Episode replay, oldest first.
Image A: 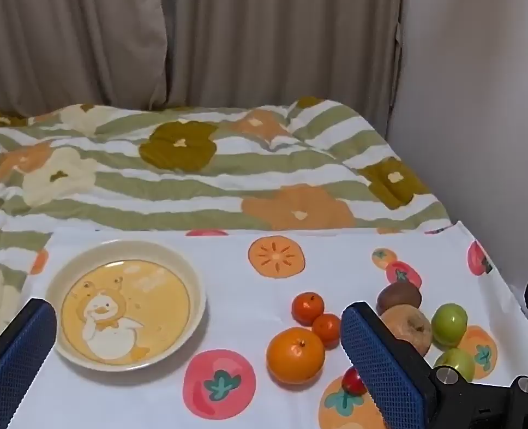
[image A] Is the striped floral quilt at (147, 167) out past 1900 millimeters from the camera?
no
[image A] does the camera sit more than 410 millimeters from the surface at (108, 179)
yes
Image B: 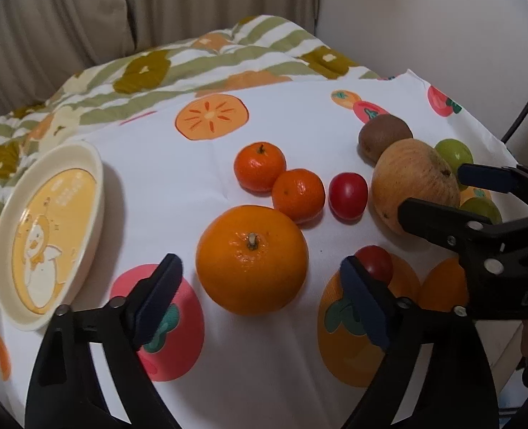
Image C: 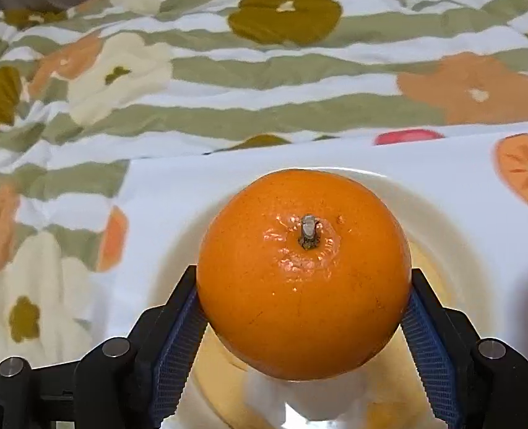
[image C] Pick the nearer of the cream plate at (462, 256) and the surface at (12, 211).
cream plate at (462, 256)
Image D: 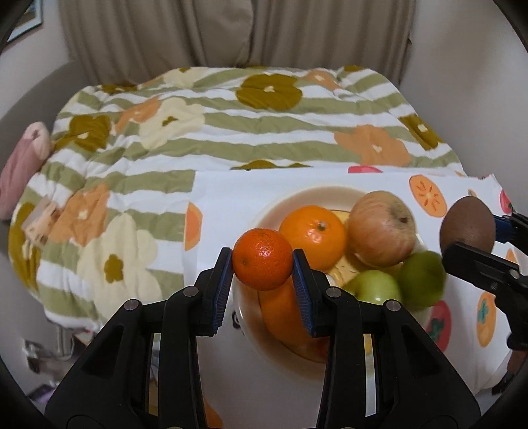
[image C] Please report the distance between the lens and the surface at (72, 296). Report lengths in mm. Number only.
487
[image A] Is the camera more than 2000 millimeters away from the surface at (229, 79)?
no
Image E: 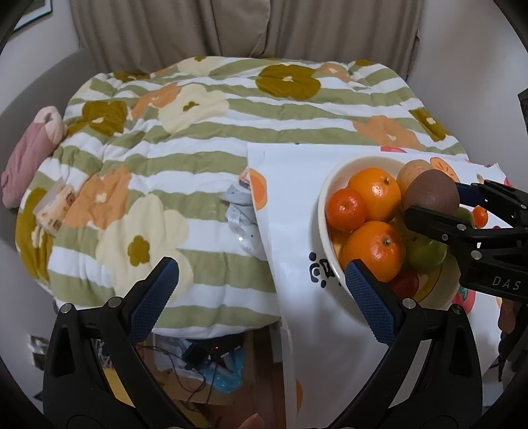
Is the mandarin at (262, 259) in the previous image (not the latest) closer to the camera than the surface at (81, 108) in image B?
yes
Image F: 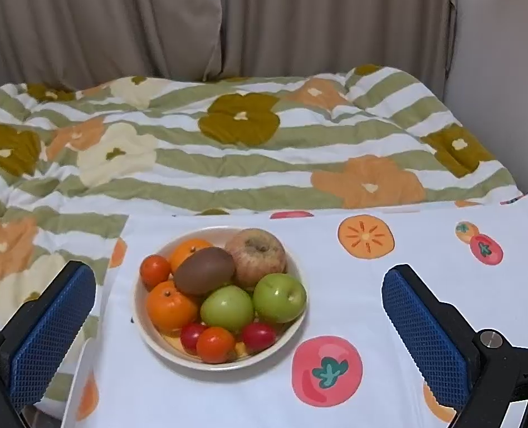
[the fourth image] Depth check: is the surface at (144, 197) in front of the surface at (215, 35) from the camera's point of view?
yes
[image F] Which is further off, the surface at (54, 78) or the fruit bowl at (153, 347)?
surface at (54, 78)
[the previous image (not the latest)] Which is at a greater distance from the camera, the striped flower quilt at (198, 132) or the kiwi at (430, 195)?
striped flower quilt
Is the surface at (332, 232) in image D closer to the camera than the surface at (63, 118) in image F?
yes
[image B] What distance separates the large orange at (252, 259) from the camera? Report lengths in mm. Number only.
96
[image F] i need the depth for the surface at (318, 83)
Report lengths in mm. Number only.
1230
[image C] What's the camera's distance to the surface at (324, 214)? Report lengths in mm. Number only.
93
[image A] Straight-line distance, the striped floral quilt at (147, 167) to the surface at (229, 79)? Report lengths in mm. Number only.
629
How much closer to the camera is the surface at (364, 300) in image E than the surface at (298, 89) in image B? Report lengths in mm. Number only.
168
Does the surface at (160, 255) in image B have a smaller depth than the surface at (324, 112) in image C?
yes
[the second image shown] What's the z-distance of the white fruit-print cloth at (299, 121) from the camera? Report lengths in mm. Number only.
214
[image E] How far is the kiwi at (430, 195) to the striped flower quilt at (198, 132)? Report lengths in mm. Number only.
598
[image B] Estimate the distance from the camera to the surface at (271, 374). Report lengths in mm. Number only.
109
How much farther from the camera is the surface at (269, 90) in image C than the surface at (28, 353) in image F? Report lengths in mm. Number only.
599
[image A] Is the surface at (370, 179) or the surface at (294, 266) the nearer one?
surface at (294, 266)
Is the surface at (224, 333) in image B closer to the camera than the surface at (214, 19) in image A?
yes
